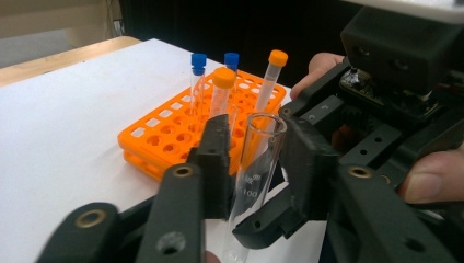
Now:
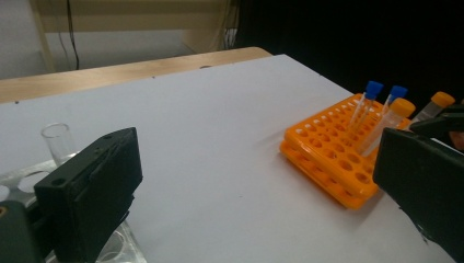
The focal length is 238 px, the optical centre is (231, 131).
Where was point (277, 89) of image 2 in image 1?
[139, 81]
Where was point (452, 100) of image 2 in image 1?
[286, 57]
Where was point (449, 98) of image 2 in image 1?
[283, 55]
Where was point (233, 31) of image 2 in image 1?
[123, 22]
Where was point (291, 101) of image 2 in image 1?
[155, 91]
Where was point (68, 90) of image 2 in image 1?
out of view
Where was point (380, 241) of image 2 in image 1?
hidden
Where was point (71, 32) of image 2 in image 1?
out of view
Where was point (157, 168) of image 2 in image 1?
out of view
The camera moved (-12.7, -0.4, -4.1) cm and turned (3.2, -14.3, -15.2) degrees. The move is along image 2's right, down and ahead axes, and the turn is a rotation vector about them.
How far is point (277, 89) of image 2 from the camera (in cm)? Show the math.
Same point in image 1: (139, 81)
Lens distortion: small
Without the rotation = (139, 81) rotated by (-3.2, 14.3, 15.2) degrees = (216, 84)
Shift in x = 216 - 277 = -61 px
Pixels from centre = 216 - 231 = -15 px
Depth = (focal length × move right - pixels from centre × move ahead) / shift = (238 × (-12.7) - (-15) × (-4.1)) / (-61) = (-3022.6 - 61.5) / (-61) = -3084.1 / (-61) = 50.6 cm
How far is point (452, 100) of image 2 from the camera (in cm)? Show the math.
Same point in image 1: (286, 57)
Lens distortion: small
Without the rotation = (286, 57) rotated by (-3.2, 14.3, 15.2) degrees = (370, 91)
Shift in x = 370 - 452 = -82 px
Pixels from centre = 370 - 231 = 139 px
Depth = (focal length × move right - pixels from centre × move ahead) / shift = (238 × (-12.7) - 139 × (-4.1)) / (-82) = (-3022.6 - (-569.9)) / (-82) = -2452.7 / (-82) = 29.9 cm
